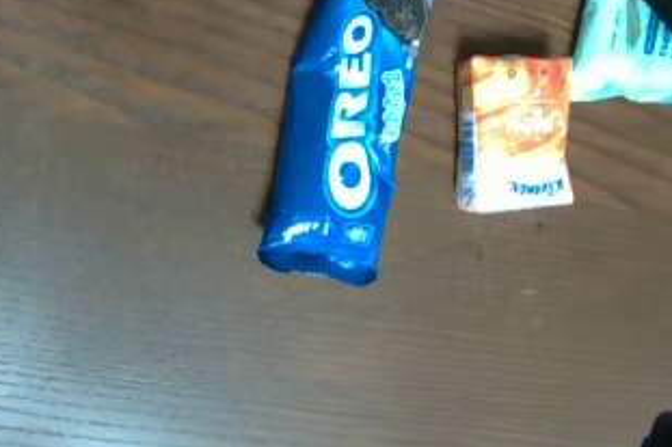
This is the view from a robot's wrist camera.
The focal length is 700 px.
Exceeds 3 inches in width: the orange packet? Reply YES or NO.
NO
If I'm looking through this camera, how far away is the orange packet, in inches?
13.0 inches
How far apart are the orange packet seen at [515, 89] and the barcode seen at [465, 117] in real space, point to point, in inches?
1.0 inches
